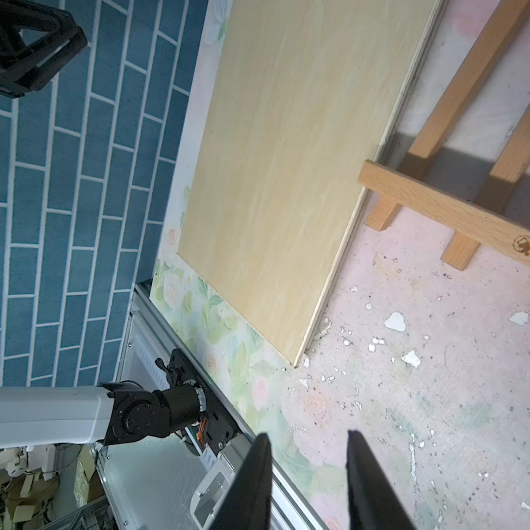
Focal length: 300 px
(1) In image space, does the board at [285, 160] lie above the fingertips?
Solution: yes
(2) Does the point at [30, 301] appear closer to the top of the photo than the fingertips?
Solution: yes
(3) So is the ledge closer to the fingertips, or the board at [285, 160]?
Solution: the ledge
